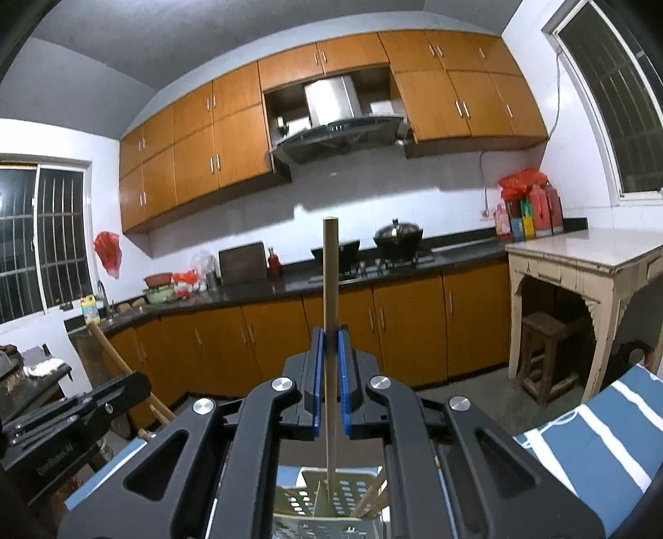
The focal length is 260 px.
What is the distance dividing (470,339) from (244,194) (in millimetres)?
1876

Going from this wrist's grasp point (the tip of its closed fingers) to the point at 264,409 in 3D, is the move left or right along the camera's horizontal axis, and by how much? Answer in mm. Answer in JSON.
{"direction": "left", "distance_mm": 21}

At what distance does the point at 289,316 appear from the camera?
1.39m

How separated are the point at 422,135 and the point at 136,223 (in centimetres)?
232.6

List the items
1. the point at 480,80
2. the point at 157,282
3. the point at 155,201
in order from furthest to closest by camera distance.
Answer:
the point at 157,282, the point at 155,201, the point at 480,80

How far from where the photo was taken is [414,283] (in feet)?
4.16

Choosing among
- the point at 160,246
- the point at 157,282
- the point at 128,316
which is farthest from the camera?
the point at 160,246

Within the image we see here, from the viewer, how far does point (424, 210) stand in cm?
173.4

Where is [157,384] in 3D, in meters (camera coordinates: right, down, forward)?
(-1.233, 0.815, 1.368)

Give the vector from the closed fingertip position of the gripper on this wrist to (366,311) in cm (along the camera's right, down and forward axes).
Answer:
(18.5, 18.4, 119.6)

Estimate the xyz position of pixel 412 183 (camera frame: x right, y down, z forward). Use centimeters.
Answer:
(59.5, -62.3, 172.4)

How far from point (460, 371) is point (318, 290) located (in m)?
0.98

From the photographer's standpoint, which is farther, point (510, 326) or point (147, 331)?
point (147, 331)

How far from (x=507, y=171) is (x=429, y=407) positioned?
2.20 m

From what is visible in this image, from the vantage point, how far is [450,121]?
1.28 meters

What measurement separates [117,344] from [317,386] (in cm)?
173.9

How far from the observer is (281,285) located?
153.9 cm

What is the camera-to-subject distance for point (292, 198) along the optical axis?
187.4 centimetres

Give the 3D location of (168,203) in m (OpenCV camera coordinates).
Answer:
(-1.269, -0.512, 1.653)

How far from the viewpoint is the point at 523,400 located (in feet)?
3.06

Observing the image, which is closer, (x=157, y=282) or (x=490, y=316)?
(x=490, y=316)

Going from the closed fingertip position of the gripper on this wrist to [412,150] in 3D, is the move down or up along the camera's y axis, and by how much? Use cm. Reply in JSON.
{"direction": "up", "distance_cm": 83.4}

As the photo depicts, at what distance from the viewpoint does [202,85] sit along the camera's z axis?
4.809ft

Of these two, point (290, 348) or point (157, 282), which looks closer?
point (290, 348)

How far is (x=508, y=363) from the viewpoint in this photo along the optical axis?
1273mm

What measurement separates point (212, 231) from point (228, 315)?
2.999 ft

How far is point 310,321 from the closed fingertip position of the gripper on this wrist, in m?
1.27
